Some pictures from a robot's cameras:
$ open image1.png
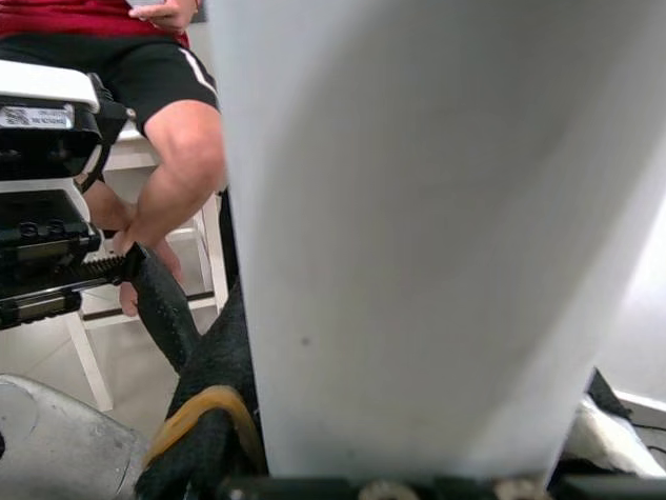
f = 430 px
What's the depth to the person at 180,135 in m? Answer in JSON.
{"estimate_m": 0.761}
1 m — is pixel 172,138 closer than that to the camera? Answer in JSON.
{"estimate": true}
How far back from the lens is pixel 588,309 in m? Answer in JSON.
{"estimate_m": 0.058}
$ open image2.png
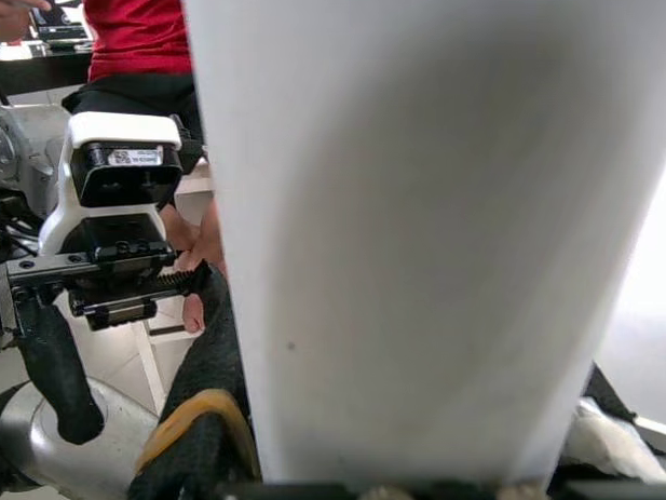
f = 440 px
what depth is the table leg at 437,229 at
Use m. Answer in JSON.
{"estimate_m": 0.052}
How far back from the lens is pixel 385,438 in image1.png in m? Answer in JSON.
{"estimate_m": 0.066}
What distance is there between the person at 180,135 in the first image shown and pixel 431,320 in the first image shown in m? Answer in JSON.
{"estimate_m": 0.791}
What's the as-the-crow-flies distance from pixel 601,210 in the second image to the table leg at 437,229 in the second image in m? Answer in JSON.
{"estimate_m": 0.020}
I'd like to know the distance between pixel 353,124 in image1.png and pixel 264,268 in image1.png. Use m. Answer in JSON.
{"estimate_m": 0.026}
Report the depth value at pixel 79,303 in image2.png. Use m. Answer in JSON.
{"estimate_m": 0.199}
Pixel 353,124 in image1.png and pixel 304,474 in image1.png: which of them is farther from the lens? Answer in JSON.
{"estimate": "pixel 304,474 in image1.png"}
